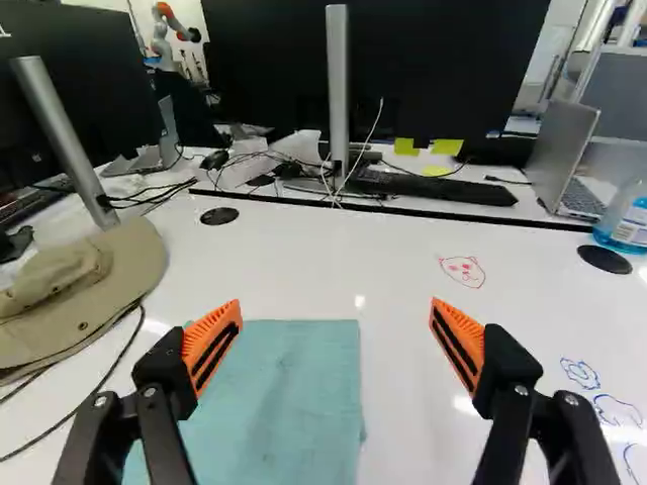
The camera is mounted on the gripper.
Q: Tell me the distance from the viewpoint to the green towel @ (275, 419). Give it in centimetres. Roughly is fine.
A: 24 centimetres
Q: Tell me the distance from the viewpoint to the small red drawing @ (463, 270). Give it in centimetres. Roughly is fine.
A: 44 centimetres
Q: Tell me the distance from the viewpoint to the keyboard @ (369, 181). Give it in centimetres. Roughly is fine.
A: 66 centimetres
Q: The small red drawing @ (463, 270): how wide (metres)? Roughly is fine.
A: 0.07 metres
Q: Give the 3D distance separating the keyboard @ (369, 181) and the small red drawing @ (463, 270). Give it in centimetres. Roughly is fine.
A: 35 centimetres
